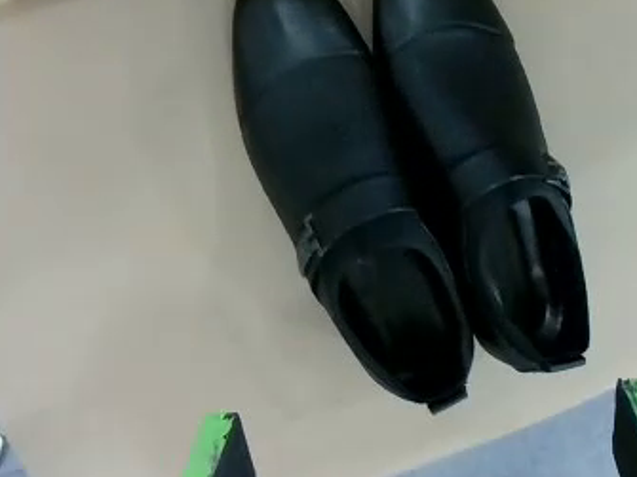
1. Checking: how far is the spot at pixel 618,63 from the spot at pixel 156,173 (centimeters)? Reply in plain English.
Estimated: 31.2cm.
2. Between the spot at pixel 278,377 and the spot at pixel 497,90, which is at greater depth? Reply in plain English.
That's the spot at pixel 278,377.
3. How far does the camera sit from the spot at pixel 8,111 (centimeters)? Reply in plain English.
Roughly 41.5cm from the viewpoint.
